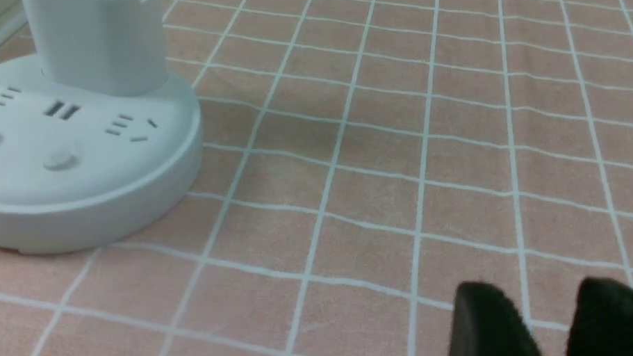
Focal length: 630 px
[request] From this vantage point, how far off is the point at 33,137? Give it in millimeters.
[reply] Close to 277 millimeters.
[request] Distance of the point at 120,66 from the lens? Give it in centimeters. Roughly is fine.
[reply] Estimated at 29 centimeters.
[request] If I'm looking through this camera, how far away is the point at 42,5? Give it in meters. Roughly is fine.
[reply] That's 0.28 meters.
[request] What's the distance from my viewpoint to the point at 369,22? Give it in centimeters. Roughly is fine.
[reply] 42 centimeters, roughly.
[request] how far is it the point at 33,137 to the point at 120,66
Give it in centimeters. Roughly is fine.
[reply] Somewhere around 5 centimeters.
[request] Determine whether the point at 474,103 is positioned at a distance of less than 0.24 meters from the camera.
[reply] No.
